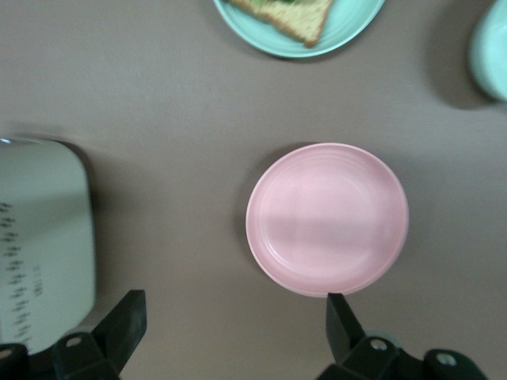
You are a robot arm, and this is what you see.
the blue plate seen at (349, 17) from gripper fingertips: 33.6 centimetres.
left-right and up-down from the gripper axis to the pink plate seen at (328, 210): Right 10.4 centimetres and up 1.9 centimetres.
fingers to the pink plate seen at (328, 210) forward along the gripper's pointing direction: 23.9 centimetres.
